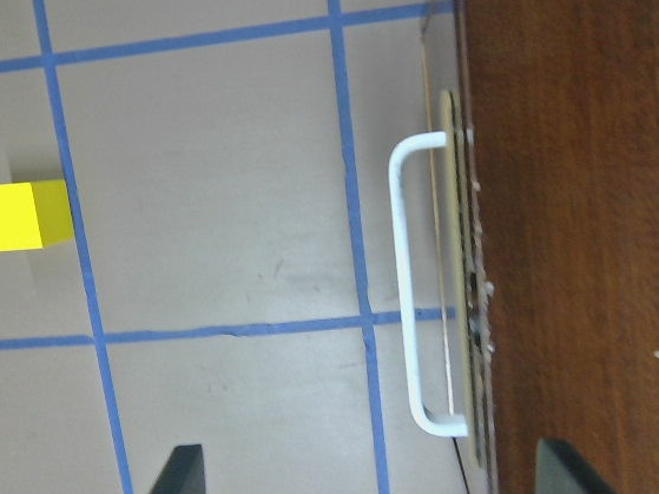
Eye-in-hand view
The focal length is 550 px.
**Question:** What distance separates the spot at (55,10) from the camera?
A. 0.82m
B. 0.45m
**Answer:** B.

**Question:** please estimate depth for the spot at (195,81)
A. 0.45m
B. 0.16m
C. 0.09m
D. 0.26m
**Answer:** A.

**Question:** How far off is the spot at (44,64) from whoever took this picture?
A. 0.26m
B. 0.45m
**Answer:** B.

**Question:** Check whether the distance from the camera to the spot at (8,329) is below 1.1m.
A. No
B. Yes
**Answer:** B.

**Question:** In this picture, how far from the camera is the spot at (620,45)?
A. 0.42m
B. 0.22m
**Answer:** B.

**Question:** How far apart, point to point, are the spot at (195,81) and the spot at (620,45)?
A. 0.32m
B. 0.18m
**Answer:** A.

**Question:** What's the depth to the spot at (367,408)?
A. 0.94m
B. 0.48m
C. 0.24m
**Answer:** B.

**Question:** What is the depth value of the spot at (142,359)?
A. 0.25m
B. 0.49m
C. 0.13m
**Answer:** B.

